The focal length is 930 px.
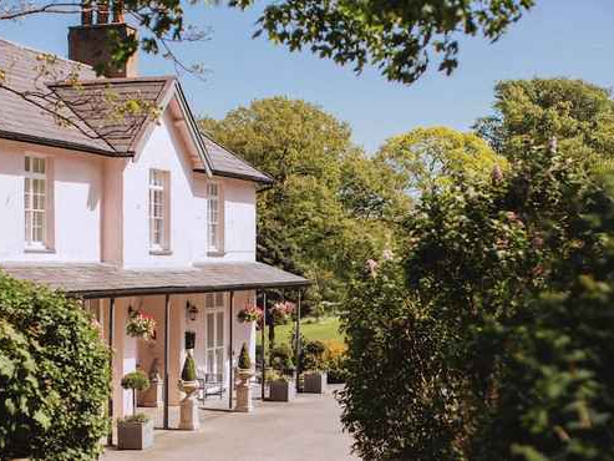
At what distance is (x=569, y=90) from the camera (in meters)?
61.1

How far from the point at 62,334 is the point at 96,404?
4.33 ft

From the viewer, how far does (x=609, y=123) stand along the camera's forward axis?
57.5m

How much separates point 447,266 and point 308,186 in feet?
122

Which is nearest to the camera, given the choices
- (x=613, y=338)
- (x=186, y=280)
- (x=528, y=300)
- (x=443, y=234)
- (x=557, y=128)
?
(x=613, y=338)

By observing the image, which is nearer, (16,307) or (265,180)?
(16,307)

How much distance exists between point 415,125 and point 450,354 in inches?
1718

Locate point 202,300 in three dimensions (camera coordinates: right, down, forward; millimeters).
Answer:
(-3214, 2163, 28693)

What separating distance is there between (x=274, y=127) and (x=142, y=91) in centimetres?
2515

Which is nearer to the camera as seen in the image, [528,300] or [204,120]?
[528,300]

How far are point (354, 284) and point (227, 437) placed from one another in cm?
1064

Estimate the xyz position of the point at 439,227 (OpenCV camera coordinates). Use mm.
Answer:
(1436, -34, 10112)

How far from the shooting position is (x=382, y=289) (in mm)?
11666

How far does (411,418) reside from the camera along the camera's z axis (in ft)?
36.1

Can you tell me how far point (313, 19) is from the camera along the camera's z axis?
10.2 metres

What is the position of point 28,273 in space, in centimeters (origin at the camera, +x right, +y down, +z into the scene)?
(-593, 91, 1992)

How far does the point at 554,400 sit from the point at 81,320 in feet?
33.7

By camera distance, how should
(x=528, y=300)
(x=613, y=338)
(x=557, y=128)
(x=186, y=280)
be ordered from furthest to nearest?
1. (x=557, y=128)
2. (x=186, y=280)
3. (x=528, y=300)
4. (x=613, y=338)

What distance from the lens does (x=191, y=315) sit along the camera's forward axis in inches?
1110

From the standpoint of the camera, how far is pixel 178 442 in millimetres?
20969

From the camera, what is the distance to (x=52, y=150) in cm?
2167

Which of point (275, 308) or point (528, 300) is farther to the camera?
point (275, 308)

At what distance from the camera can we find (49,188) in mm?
21877
